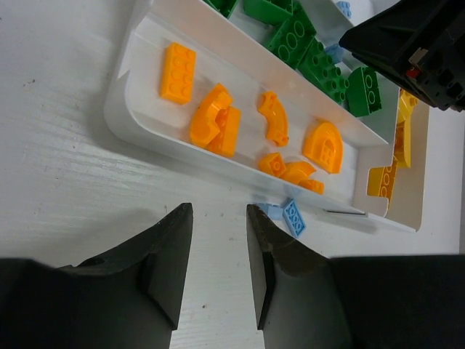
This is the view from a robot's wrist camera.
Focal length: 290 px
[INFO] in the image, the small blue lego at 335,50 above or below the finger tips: above
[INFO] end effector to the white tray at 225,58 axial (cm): 10.6
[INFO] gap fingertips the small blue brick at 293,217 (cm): 11.1
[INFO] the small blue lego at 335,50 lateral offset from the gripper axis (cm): right 10.0
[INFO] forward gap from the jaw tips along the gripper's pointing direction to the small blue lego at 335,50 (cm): 17.4
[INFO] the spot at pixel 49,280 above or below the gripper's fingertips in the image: below
